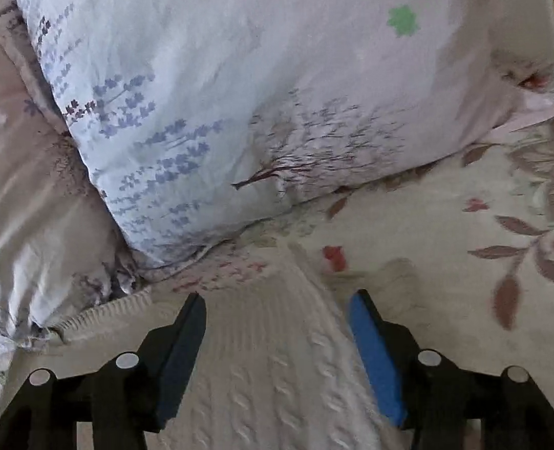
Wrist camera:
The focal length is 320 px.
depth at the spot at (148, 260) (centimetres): 30.5
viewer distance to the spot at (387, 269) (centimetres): 18.5
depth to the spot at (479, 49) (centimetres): 19.4
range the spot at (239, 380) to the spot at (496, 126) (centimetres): 30.7
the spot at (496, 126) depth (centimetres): 23.7
